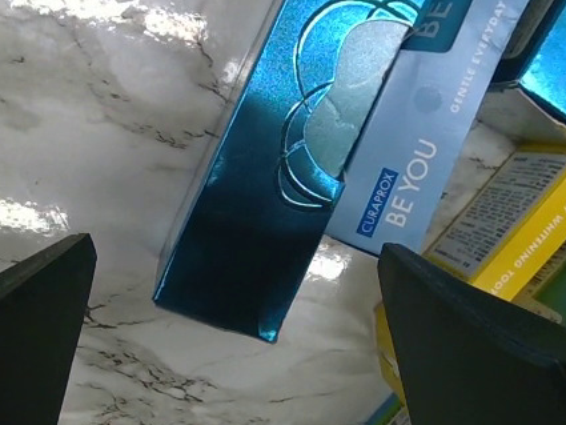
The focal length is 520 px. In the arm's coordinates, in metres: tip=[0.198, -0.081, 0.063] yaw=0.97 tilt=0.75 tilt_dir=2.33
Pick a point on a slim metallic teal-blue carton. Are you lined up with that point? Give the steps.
Slim metallic teal-blue carton: pixel (252, 223)
Spot straight below the gripper: (230, 256)
Gap right in the picture ≈ 0.007 m
Gap up in the picture ≈ 0.010 m
Picture right, in the arm's axes = (cos(yaw), sin(yaw)) = (cos(0.97), sin(0.97)) = (0.565, 0.825)
Picture up, in the arm's axes = (-sin(yaw), cos(yaw)) = (-0.825, 0.565)
Move = gap right · picture right + gap up · picture up = 0.007 · (0.565, 0.825) + 0.010 · (-0.825, 0.565) = (-0.004, 0.011) m
Target = tip + move = (0.198, -0.081) + (-0.004, 0.011) = (0.194, -0.070) m
Length of the move = √((-0.004)² + 0.011²) = 0.012 m
Lined up (within 0.02 m)? 0.012 < 0.02, so yes
